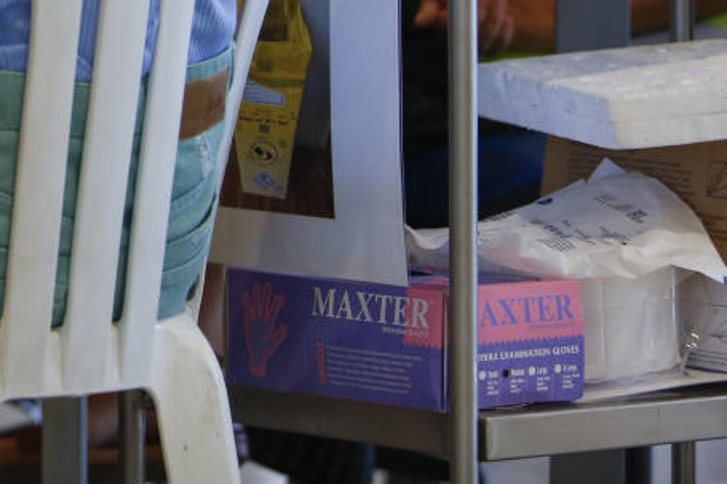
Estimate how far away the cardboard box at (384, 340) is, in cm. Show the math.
Edge pixels: (229, 338), (583, 349)
Physical size ≈ 26.7 cm
Size in pixels = sqrt((583 - 229)^2 + (349 - 338)^2) = 354 px
Focal length ≈ 5110 px
Distance from the camera = focal length * physical size / size in pixels = 5110 * 26.7 / 354 = 385.4 cm
